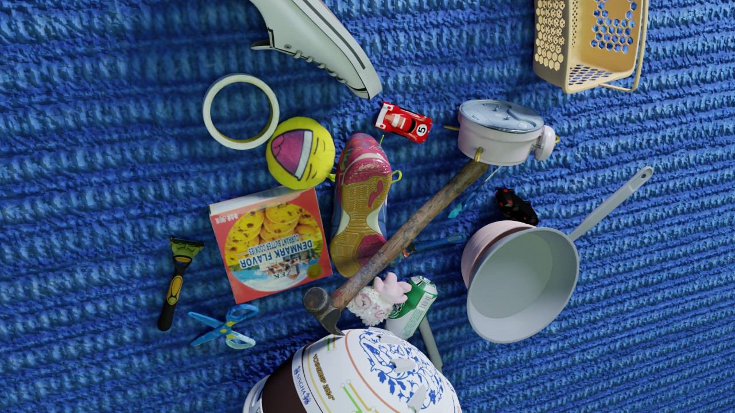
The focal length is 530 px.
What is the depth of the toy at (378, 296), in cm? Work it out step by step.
Edges: (363, 323), (407, 282)
Actual size across the view ~ 9.3 cm
Size in the image = sqrt((407 - 363)**2 + (323 - 282)**2) = 60 px
Distance = focal length * actual size / size in the image = 530 * 9.3 / 60 = 82.2 cm
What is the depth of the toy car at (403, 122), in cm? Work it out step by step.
Edges: (378, 113), (428, 132)
Actual size across the view ~ 7.5 cm
Size in the image = sqrt((428 - 378)**2 + (132 - 113)**2) = 53 px
Distance = focal length * actual size / size in the image = 530 * 7.5 / 53 = 75.0 cm
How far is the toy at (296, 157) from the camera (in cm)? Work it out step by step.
Edges: (300, 116), (300, 189)
Actual size across the view ~ 9.5 cm
Size in the image = 189 - 116 = 73 px
Distance = focal length * actual size / size in the image = 530 * 9.5 / 73 = 69.0 cm
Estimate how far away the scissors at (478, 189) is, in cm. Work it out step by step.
Edges: (448, 218), (501, 166)
Actual size across the view ~ 11.1 cm
Size in the image = sqrt((501 - 448)**2 + (218 - 166)**2) = 74 px
Distance = focal length * actual size / size in the image = 530 * 11.1 / 74 = 79.5 cm
